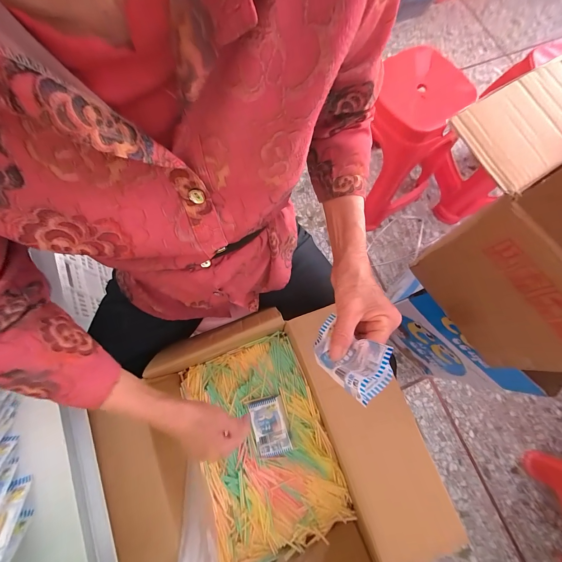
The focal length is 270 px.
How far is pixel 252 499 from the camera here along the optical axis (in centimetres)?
52.9

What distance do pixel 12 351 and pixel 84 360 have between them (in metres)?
0.061

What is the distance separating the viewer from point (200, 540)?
15.80 inches

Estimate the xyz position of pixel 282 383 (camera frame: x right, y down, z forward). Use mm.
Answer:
(2, 223, 576)

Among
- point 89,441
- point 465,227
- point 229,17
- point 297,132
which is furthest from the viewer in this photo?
point 465,227

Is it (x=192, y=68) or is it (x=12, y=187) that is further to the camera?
(x=12, y=187)

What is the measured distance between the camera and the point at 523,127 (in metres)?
0.351

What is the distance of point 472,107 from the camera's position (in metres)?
0.346

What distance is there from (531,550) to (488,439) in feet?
1.112

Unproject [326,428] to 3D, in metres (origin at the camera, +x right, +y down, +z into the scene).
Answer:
(0.093, 0.304, 0.547)

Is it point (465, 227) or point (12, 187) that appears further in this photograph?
point (465, 227)

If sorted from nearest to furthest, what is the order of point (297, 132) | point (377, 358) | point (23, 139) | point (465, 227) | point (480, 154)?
1. point (23, 139)
2. point (297, 132)
3. point (377, 358)
4. point (480, 154)
5. point (465, 227)

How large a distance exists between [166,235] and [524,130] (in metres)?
0.465

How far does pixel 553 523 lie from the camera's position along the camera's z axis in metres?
0.891

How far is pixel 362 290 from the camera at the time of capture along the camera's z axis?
28.5 centimetres

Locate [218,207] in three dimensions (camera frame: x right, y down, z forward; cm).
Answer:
(-6.2, -7.3, 26.2)

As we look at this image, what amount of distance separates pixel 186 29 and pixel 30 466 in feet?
1.593

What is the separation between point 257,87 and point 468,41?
195.7cm

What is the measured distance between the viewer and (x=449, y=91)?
0.767m

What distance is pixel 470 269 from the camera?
43.4cm

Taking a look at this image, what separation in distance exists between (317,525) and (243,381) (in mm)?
295

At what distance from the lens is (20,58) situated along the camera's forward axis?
0.428 feet

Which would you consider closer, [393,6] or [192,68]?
[192,68]
